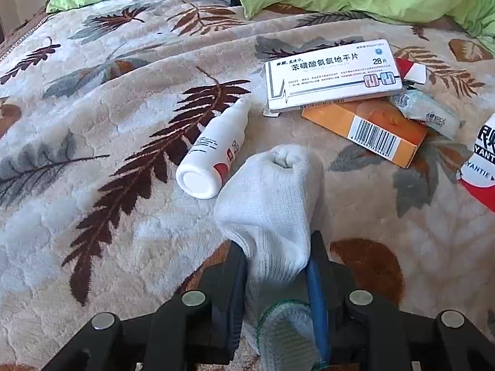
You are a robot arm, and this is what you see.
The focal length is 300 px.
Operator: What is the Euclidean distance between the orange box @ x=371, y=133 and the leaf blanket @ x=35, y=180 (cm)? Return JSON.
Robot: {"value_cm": 27.3}
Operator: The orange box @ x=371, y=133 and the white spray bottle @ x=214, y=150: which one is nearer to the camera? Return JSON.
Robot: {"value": "white spray bottle"}
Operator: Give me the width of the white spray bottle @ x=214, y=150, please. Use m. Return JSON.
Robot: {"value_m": 0.028}
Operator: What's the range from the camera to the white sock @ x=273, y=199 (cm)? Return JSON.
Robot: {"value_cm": 9.8}
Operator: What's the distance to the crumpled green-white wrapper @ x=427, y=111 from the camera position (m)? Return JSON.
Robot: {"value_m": 0.210}
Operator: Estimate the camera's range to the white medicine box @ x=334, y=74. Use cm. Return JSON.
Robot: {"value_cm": 23.4}
